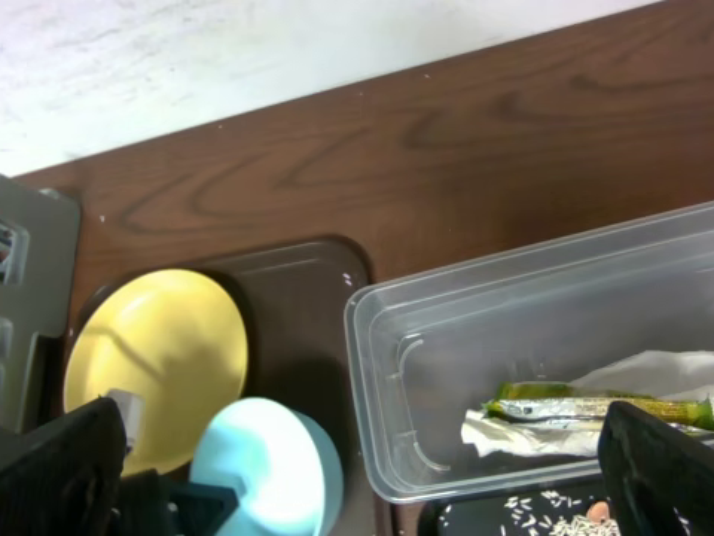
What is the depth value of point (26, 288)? Point (26, 288) sits 46.1 centimetres from the camera.
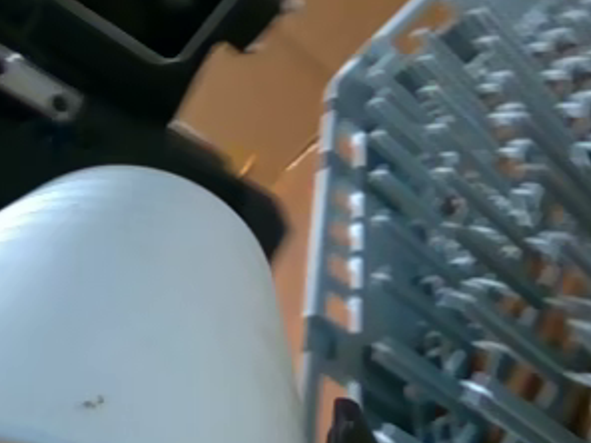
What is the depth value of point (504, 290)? Point (504, 290) sits 39.2 centimetres from the camera.
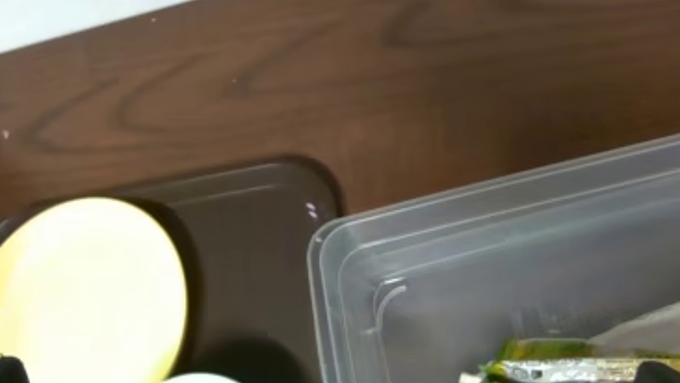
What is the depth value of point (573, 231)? Point (573, 231) sits 38.0 centimetres from the camera.
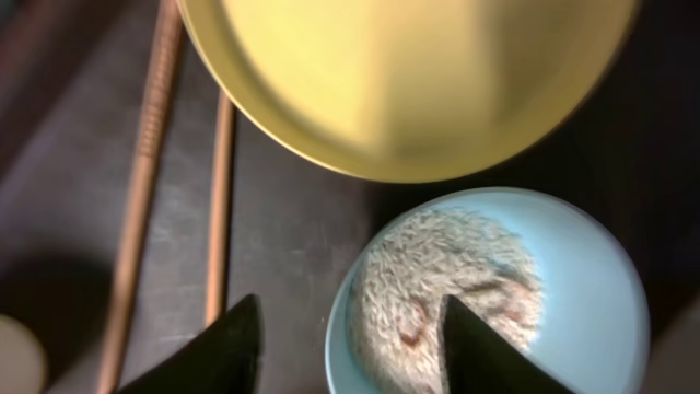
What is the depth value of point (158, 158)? Point (158, 158) sits 16.2 centimetres from the camera.
